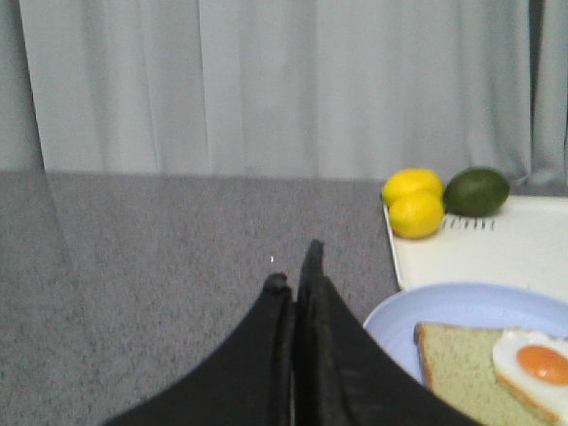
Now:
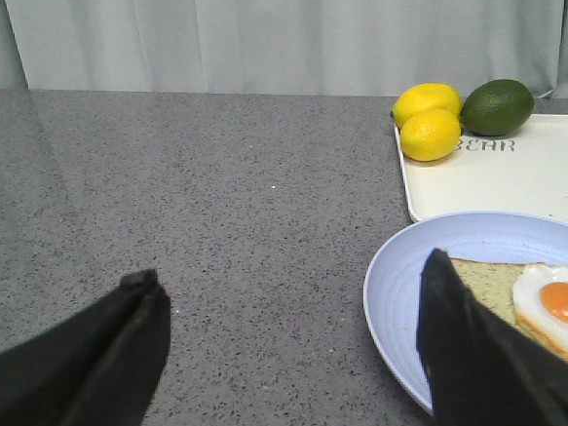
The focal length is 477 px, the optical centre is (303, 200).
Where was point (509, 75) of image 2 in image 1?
[486, 162]
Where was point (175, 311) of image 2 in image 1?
[179, 372]
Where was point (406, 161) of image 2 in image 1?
[395, 237]
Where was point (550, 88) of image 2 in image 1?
[525, 174]
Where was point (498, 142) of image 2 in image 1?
[479, 222]
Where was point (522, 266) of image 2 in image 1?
[501, 331]
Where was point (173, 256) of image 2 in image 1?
[178, 321]
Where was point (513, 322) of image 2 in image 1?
[494, 381]
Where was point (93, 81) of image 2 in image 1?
[105, 163]
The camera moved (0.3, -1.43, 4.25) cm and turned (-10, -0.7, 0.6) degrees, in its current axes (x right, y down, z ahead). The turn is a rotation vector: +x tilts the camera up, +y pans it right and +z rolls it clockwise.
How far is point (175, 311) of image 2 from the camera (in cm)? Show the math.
In image 1: (179, 372)
Lens distortion: small
Corrected for the turn = (179, 372) rotated by (10, 0.7, -0.6) degrees = (192, 283)
Shift in y = 283 - 311 = -28 px
Pixels from centre = 283 - 200 = 83 px
Depth = (focal length · move down - pixels from centre · move ahead) / shift = (477 · (-1.43) - 83 · 4.25) / (-28) = (-682.11 - 352.75) / (-28) = -1034.86 / (-28) = 37.0 cm
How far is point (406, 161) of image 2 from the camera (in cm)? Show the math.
In image 1: (395, 237)
Lens distortion: small
Corrected for the turn = (395, 237) rotated by (10, 0.7, -0.6) degrees = (401, 153)
Shift in y = 153 - 161 = -8 px, too small to triangulate
Depth by eye ≈ 55.7 cm
